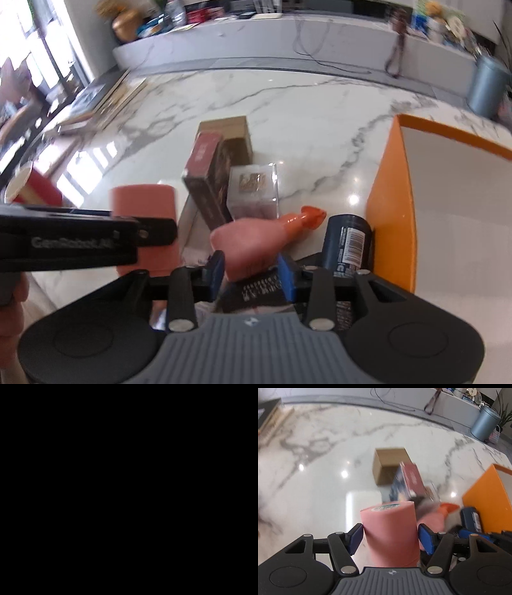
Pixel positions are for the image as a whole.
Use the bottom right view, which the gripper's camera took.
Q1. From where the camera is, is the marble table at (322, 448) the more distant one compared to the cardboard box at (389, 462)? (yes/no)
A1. yes

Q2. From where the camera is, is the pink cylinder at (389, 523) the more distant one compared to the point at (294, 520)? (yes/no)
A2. no

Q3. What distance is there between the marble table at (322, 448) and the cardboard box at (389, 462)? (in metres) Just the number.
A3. 0.181

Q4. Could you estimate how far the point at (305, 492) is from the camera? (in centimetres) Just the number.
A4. 25.1

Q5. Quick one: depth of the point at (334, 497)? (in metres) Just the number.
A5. 0.257

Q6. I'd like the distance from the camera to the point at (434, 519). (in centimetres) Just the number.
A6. 21.6

